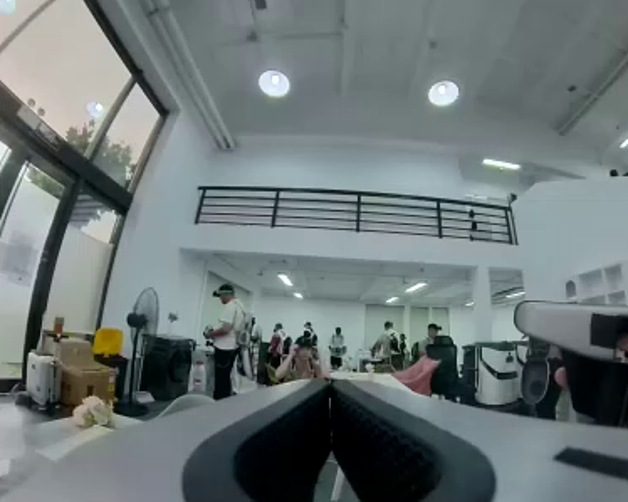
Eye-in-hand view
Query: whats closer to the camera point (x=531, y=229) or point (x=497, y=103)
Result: point (x=531, y=229)
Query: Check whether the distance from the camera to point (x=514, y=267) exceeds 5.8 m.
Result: no
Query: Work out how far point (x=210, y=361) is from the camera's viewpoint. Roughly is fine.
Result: about 4.3 m
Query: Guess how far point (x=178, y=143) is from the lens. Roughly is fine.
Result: about 4.0 m
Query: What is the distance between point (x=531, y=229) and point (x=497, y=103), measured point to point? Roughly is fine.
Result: about 3.1 m
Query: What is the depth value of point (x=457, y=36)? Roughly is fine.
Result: about 3.3 m
